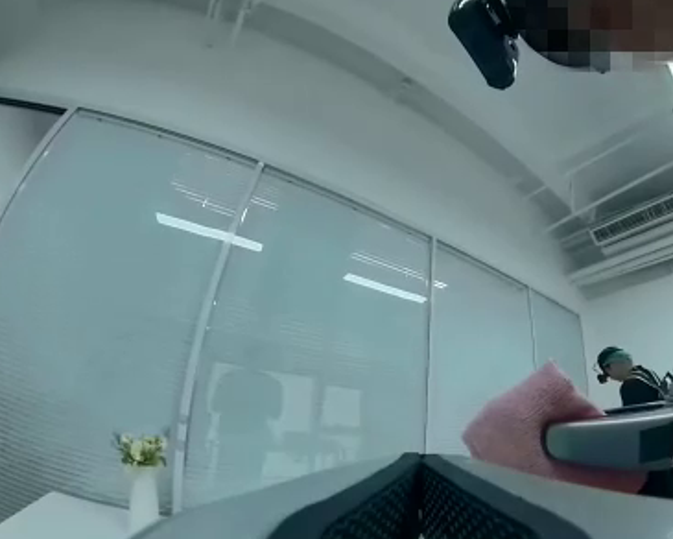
* **depth reading for point (185,277) (feet):** 3.8
* **nearer of point (181,397) and the pink cloth located at (531,421):** pink cloth located at (531,421)
* **point (447,347) or point (487,512) in front:** point (487,512)
* **sensor-to-point (334,323) distance (feet):** 4.3
